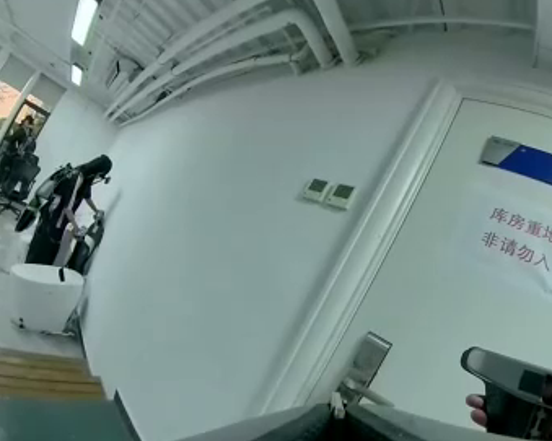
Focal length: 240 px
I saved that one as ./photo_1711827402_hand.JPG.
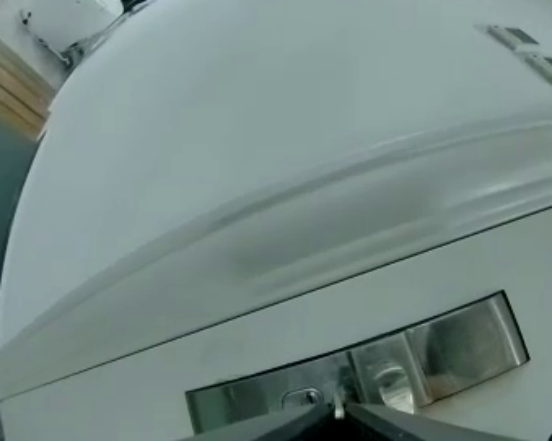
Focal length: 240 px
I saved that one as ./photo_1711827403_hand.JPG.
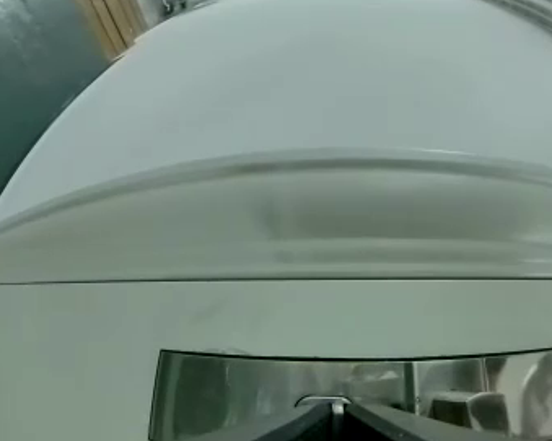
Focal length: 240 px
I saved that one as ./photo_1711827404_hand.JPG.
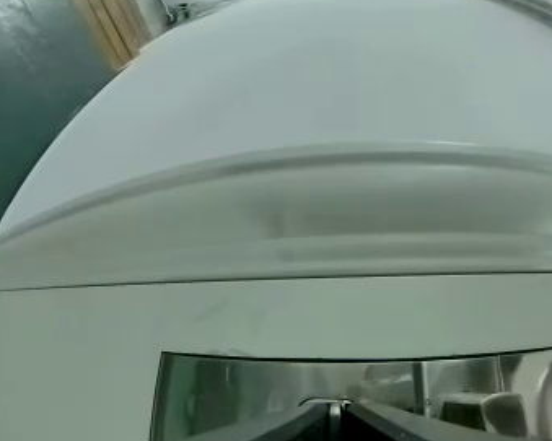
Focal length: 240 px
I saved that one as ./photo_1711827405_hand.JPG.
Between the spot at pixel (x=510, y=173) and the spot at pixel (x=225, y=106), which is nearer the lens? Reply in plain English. Looks like the spot at pixel (x=510, y=173).
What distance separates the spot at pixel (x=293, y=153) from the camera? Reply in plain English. 218 millimetres.
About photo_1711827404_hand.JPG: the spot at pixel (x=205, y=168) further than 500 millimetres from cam no
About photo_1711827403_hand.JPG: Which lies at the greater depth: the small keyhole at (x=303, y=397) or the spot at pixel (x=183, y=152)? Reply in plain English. The spot at pixel (x=183, y=152) is the farther one.
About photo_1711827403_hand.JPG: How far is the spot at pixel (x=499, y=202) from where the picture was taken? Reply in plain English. It's 185 millimetres away.
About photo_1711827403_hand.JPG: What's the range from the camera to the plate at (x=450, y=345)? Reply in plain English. 146 millimetres, roughly.
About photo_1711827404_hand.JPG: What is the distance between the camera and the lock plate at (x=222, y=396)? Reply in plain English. I'd say 133 millimetres.
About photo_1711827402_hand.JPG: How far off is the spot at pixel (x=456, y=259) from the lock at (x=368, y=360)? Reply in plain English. It comes to 347 millimetres.
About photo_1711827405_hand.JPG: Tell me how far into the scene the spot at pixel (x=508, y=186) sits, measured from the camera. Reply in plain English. Maybe 148 millimetres.
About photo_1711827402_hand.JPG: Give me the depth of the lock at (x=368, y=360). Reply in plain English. Its depth is about 510 millimetres.
